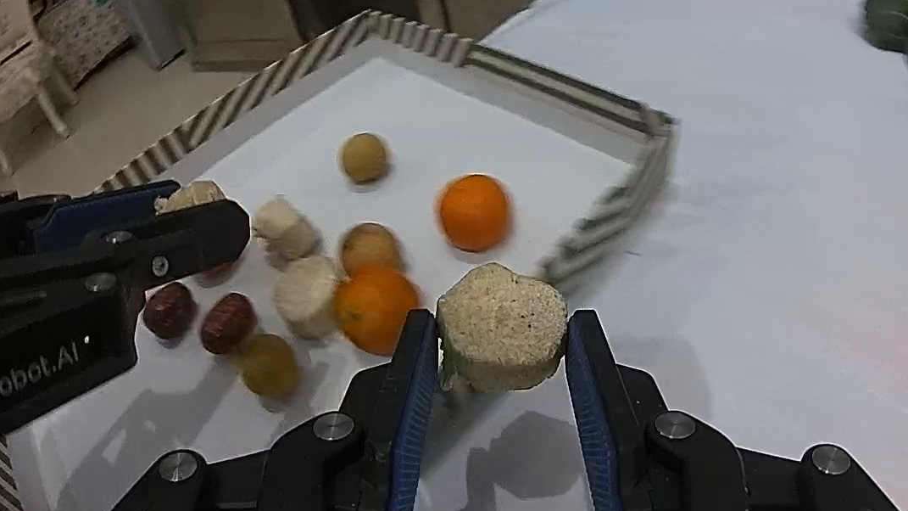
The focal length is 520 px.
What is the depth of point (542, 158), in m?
0.26
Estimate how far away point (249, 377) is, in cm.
17.0
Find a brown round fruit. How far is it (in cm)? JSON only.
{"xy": [231, 321], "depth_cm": 19.5}
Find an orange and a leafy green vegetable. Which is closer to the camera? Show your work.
Orange: pixel (476, 206), depth ≈ 20.9 cm
Leafy green vegetable: pixel (899, 11), depth ≈ 28.6 cm
Comparison: 20.9 < 28.6
Answer: orange
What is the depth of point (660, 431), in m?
0.07
